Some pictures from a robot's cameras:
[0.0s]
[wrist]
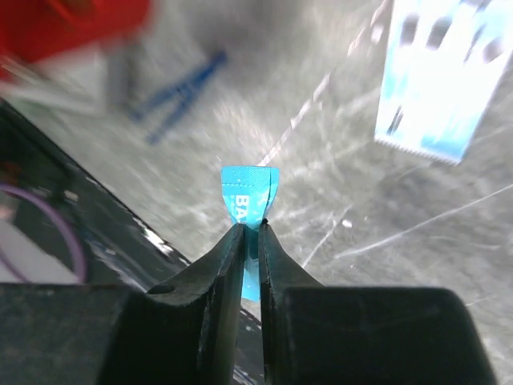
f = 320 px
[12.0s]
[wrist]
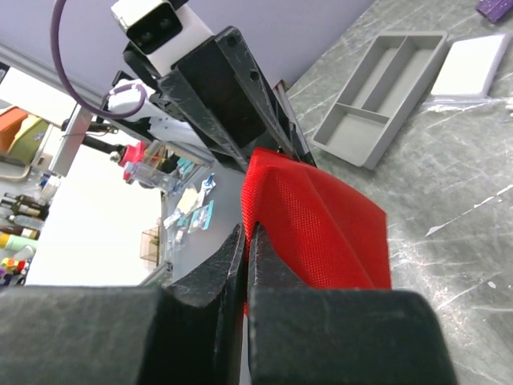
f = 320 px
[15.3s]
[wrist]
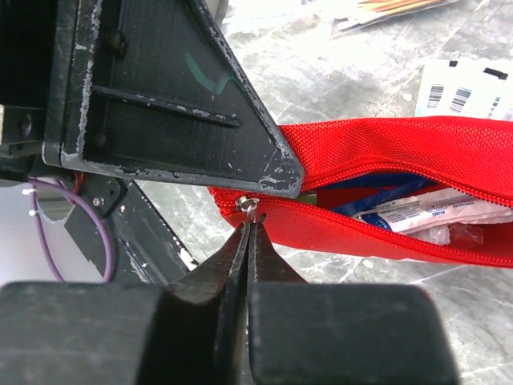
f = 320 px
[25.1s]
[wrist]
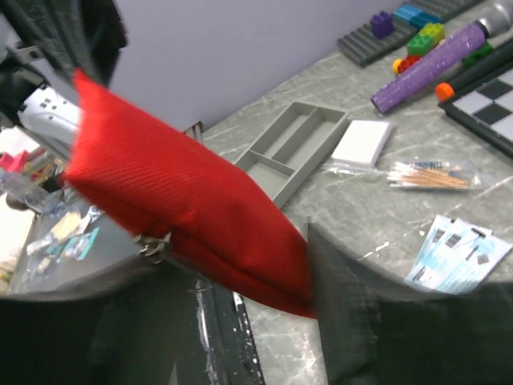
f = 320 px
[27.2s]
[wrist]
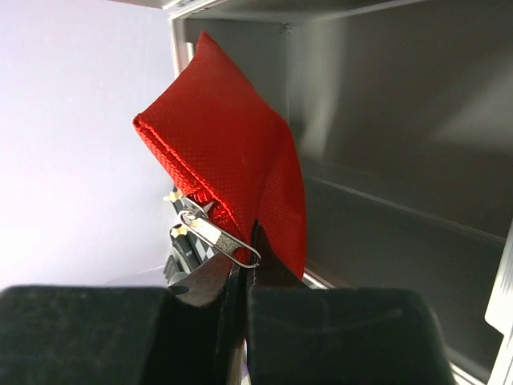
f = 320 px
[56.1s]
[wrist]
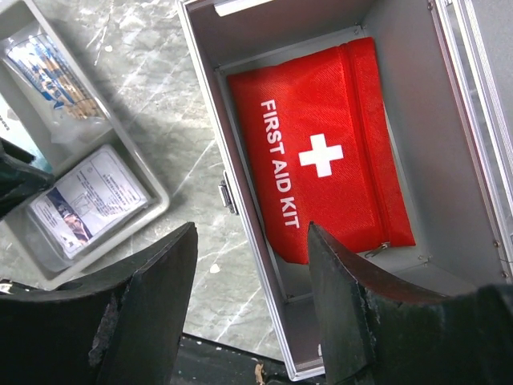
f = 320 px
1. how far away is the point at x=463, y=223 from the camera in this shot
Roughly 23.4 centimetres
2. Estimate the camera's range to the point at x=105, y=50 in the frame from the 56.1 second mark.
Roughly 31.1 centimetres
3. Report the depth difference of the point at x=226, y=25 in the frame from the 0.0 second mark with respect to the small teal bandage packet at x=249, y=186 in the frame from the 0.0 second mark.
Roughly 10.1 centimetres
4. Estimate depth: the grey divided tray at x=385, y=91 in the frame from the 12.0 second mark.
Roughly 53.8 centimetres
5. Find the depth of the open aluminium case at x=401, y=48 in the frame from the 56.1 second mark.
Roughly 24.7 centimetres
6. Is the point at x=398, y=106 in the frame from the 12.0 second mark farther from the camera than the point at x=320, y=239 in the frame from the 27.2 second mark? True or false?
True
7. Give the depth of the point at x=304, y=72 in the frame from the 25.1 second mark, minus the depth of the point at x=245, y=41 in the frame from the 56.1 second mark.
48.9 centimetres
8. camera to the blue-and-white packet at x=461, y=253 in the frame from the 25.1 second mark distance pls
Roughly 35.5 centimetres
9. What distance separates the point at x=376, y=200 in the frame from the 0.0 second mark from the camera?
Roughly 24.6 centimetres
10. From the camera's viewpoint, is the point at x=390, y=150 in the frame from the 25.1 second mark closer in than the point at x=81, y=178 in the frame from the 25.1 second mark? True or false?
False
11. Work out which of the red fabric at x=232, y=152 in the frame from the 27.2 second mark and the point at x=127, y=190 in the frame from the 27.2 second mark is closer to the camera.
The red fabric at x=232, y=152 in the frame from the 27.2 second mark
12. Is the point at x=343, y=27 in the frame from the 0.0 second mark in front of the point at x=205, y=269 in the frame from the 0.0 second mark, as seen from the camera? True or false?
False
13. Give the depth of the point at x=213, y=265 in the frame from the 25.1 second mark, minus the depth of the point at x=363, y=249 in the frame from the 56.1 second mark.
-16.1 centimetres
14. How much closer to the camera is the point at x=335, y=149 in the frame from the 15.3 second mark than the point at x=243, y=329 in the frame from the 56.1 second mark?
19.4 centimetres
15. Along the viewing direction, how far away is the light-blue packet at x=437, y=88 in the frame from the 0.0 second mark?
Roughly 21.2 centimetres
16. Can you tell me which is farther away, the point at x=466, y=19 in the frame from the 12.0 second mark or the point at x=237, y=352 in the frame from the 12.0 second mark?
The point at x=466, y=19 in the frame from the 12.0 second mark
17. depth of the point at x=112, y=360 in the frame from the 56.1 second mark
Roughly 6.8 centimetres
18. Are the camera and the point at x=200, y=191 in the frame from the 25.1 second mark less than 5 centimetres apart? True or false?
False
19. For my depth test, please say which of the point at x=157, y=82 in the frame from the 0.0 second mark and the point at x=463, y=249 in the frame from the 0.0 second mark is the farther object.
The point at x=157, y=82 in the frame from the 0.0 second mark
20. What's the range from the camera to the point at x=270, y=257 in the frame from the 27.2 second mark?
Roughly 10.0 centimetres
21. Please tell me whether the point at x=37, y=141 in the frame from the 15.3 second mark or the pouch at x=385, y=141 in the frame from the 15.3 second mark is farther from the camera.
The pouch at x=385, y=141 in the frame from the 15.3 second mark
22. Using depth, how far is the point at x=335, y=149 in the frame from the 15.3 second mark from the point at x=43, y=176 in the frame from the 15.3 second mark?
Roughly 37.4 centimetres
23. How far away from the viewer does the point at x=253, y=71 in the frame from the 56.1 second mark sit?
Roughly 29.2 centimetres
